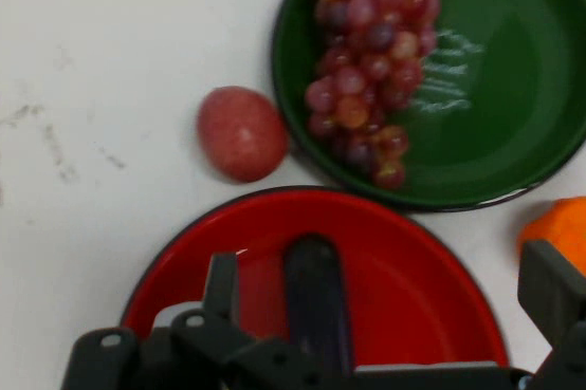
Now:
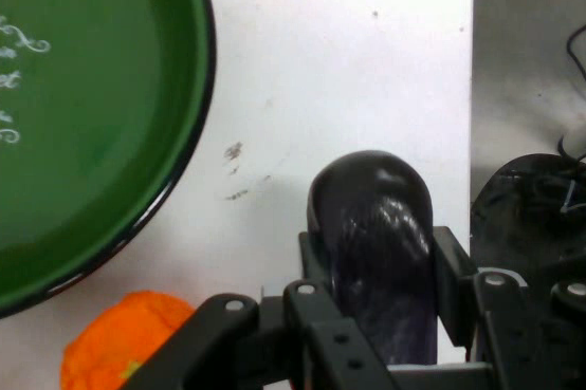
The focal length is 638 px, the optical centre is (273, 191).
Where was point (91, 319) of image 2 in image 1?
[523, 218]
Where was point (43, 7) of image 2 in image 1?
[479, 23]
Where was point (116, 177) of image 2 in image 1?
[536, 130]
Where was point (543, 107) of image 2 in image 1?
out of view
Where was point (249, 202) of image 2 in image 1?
out of view
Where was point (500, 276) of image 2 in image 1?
out of view
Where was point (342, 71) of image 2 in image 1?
out of view
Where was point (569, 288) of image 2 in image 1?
out of view
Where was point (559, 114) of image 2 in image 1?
out of view
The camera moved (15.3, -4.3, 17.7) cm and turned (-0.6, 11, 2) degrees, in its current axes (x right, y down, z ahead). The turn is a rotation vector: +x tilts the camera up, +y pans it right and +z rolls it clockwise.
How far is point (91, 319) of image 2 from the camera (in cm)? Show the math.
In image 1: (523, 218)
Lens distortion: small
Without the rotation = (523, 218) rotated by (0.6, -11, -2) degrees = (391, 204)
Parallax in x = 391 − 91 = 300 px
Pixels from centre = 391 − 273 = 118 px
Depth = (focal length × move right − pixels from centre × move ahead) / parallax = (638 × 15.3 − 118 × 17.7) / 300 = (9761.4 − 2088.6) / 300 = 7672.8 / 300 = 25.6 cm
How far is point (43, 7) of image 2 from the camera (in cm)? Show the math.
In image 1: (479, 23)
Lens distortion: small
Without the rotation = (479, 23) rotated by (0.6, -11, -2) degrees = (345, 18)
Parallax in x = 345 − 43 = 302 px
Pixels from centre = 345 − 273 = 72 px
Depth = (focal length × move right − pixels from centre × move ahead) / parallax = (638 × 15.3 − 72 × 17.7) / 302 = (9761.4 − 1274.4) / 302 = 8487 / 302 = 28.1 cm
